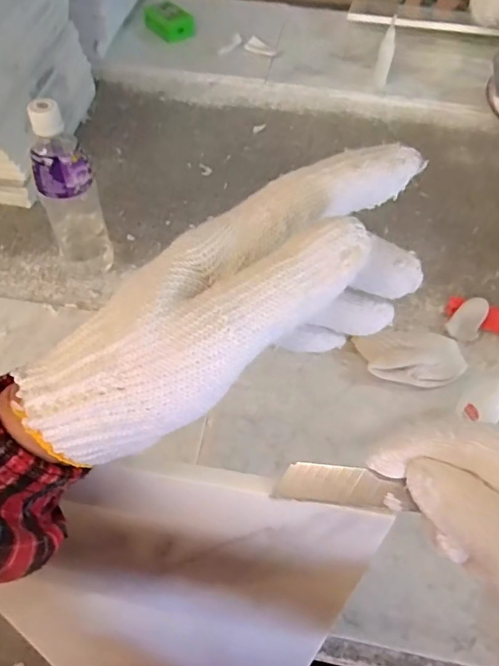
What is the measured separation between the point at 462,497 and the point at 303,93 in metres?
0.87

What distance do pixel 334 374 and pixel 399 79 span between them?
641 millimetres

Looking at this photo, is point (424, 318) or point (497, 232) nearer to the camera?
point (424, 318)

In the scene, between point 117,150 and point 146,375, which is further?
point 117,150

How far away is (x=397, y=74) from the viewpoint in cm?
95.7

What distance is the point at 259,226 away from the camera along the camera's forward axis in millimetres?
181

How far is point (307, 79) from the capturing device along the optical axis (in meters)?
0.96

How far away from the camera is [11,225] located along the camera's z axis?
710 mm

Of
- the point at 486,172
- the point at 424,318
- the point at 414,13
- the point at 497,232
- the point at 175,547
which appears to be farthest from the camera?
the point at 414,13

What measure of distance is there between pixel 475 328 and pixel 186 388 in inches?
21.48

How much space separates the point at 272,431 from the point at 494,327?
1.041ft

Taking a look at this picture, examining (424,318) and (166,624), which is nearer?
(166,624)

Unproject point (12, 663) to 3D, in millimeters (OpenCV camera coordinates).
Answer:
(-535, 742, 1003)

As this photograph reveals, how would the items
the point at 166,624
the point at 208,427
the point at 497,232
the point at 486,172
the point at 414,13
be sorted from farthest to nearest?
the point at 414,13 → the point at 486,172 → the point at 497,232 → the point at 208,427 → the point at 166,624

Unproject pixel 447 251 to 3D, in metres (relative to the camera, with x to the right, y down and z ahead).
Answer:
(0.274, -0.108, 0.719)

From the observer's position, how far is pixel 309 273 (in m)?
0.17

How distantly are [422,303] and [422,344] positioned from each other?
120 millimetres

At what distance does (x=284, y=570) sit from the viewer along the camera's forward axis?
274mm

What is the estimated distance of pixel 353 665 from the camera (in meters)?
0.41

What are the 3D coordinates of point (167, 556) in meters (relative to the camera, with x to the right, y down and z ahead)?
(-0.051, 0.139, 0.289)

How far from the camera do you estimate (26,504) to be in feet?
0.63

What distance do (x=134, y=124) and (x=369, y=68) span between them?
0.44 meters

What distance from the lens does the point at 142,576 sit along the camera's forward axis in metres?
0.32
